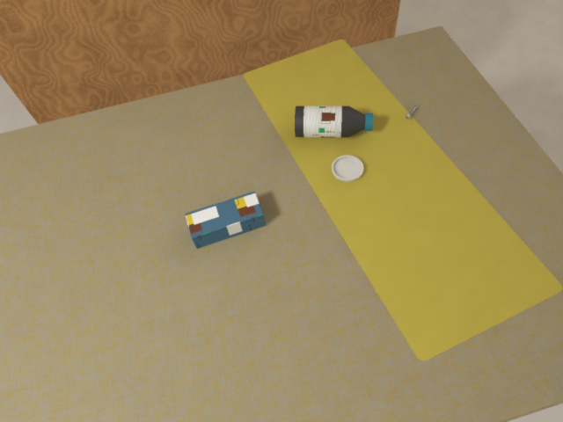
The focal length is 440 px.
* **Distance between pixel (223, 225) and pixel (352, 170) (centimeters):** 23.5 cm
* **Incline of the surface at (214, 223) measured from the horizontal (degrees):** 0 deg
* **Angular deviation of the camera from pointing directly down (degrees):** 33 deg
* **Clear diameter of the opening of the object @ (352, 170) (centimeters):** 4.8 cm
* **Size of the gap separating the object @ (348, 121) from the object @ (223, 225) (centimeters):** 13.9 cm
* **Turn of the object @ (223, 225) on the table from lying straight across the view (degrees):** 19 deg
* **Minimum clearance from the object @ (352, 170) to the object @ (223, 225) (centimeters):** 13.5 cm
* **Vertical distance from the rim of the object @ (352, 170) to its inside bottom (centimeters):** 0.6 cm
